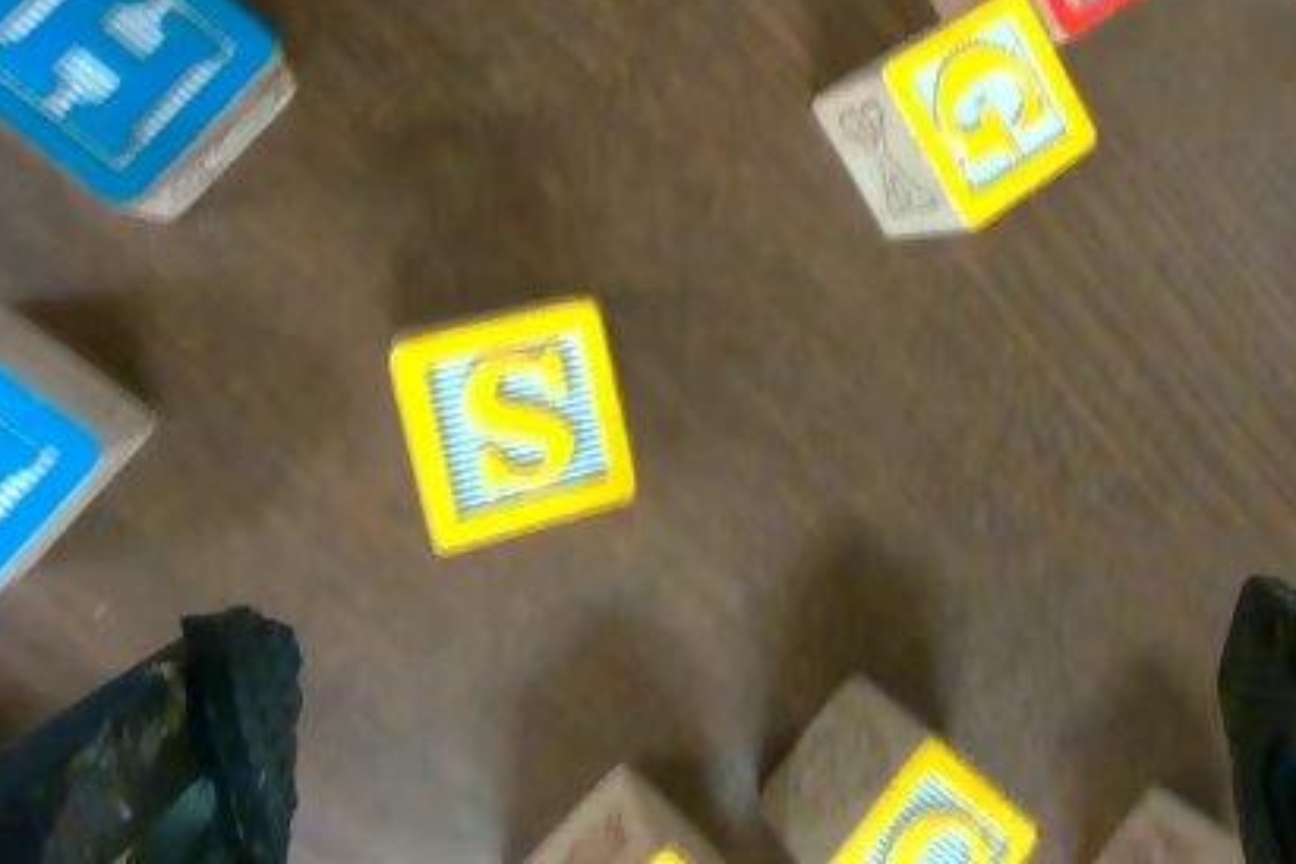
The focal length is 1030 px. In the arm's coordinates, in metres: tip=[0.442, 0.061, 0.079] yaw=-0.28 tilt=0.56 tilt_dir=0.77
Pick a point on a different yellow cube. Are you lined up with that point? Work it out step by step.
Different yellow cube: at (506, 376)
Going straight down, the gripper lands at: (568, 500)
Gap right in the picture ≈ -0.014 m
Gap up in the picture ≈ 0.023 m
Picture right, in the arm's axes = (cos(yaw), sin(yaw)) = (cos(-0.28), sin(-0.28)) = (0.961, -0.276)
Picture up, in the arm's axes = (-sin(yaw), cos(yaw)) = (0.276, 0.961)
Move = gap right * picture right + gap up * picture up = -0.014 * (0.961, -0.276) + 0.023 * (0.276, 0.961) = (-0.007, 0.026) m
New position = tip + move = (0.442, 0.061) + (-0.007, 0.026) = (0.435, 0.087) m
Length of the move = sqrt((-0.007)^2 + 0.026^2) = 0.027 m
Lined up (within 0.02 m)? 0.027 >= 0.02, so no
